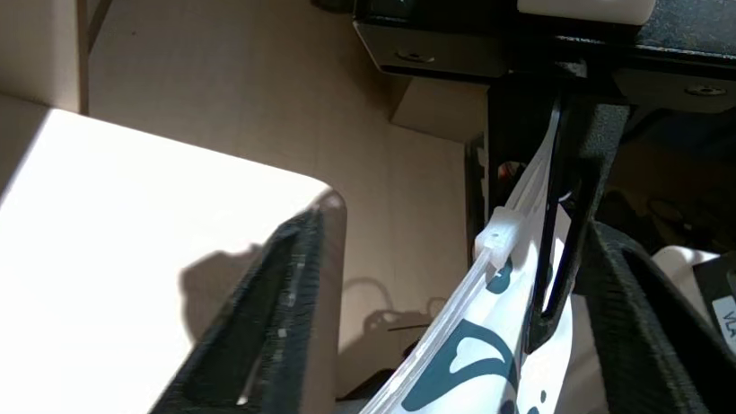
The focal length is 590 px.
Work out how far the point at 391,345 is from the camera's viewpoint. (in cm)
Estimated at 127.9 cm.
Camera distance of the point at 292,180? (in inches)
Maybe 16.8 in.
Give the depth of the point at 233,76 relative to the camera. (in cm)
160.0 cm or so.
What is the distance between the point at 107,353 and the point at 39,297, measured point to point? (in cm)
Around 4.7 cm, point to point.
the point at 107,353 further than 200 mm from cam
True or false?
True
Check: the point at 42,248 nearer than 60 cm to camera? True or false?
True
